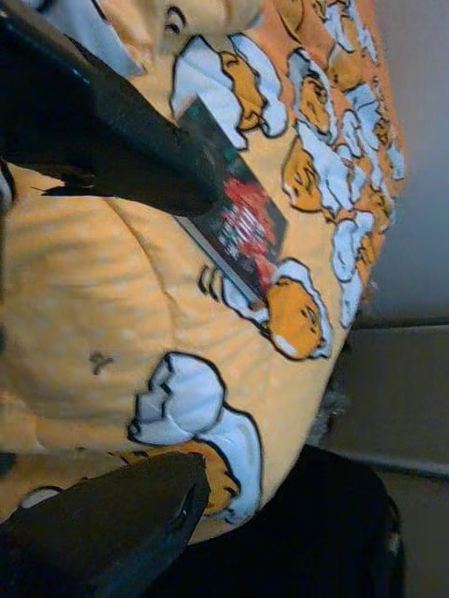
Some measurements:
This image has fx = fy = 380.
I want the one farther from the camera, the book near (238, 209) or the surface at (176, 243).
the book near (238, 209)

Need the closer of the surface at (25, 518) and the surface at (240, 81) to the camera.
the surface at (25, 518)

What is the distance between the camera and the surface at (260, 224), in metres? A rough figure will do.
0.45 m

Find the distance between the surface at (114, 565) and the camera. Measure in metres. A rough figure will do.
0.06 m

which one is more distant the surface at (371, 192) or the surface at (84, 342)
the surface at (371, 192)

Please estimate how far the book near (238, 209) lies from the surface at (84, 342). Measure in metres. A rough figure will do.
0.21 m

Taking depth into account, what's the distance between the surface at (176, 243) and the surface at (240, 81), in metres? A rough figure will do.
0.25 m

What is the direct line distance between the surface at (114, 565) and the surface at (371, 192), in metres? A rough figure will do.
0.88 m

